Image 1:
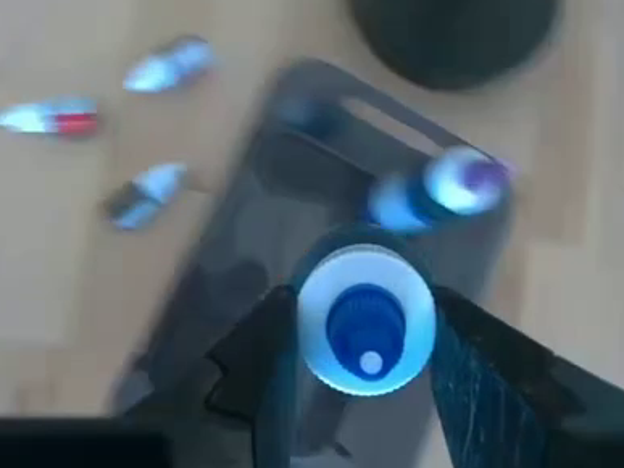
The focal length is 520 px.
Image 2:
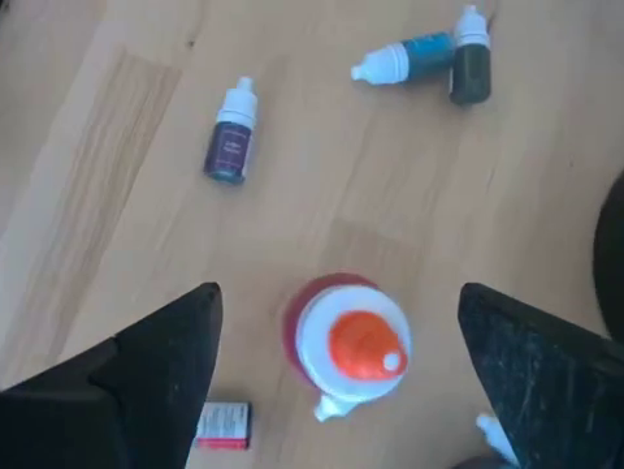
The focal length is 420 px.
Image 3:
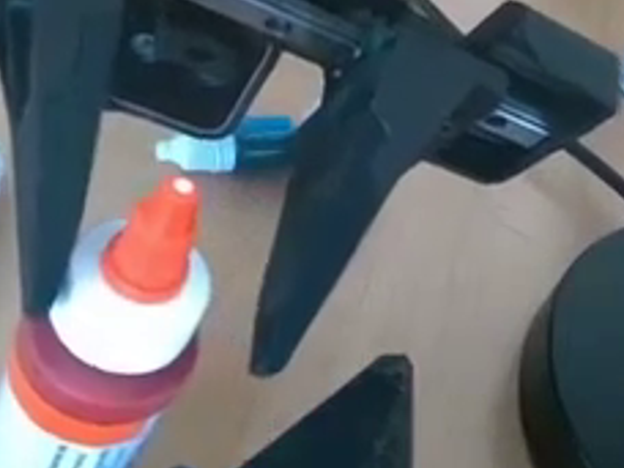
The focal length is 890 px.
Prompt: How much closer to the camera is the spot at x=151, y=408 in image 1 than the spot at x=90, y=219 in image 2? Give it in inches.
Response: 5 inches

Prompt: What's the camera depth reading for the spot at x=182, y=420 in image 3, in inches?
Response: About 10 inches

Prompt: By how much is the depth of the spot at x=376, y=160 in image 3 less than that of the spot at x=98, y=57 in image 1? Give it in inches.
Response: 5 inches

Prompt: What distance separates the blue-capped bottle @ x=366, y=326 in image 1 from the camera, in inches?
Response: About 4 inches

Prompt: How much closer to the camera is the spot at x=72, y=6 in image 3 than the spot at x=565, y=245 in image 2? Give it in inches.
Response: 2 inches

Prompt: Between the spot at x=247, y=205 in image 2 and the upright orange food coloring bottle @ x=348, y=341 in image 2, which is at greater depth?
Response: The spot at x=247, y=205 in image 2

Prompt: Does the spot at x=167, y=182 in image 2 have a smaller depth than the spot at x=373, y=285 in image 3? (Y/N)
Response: Y

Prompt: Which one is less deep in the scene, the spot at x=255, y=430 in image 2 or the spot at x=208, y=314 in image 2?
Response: The spot at x=208, y=314 in image 2

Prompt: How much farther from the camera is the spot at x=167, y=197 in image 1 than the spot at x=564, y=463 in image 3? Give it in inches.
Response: 2 inches

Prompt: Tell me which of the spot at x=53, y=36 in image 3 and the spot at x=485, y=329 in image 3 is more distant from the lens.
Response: The spot at x=485, y=329 in image 3

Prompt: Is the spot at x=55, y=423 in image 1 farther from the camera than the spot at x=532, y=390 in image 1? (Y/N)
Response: N

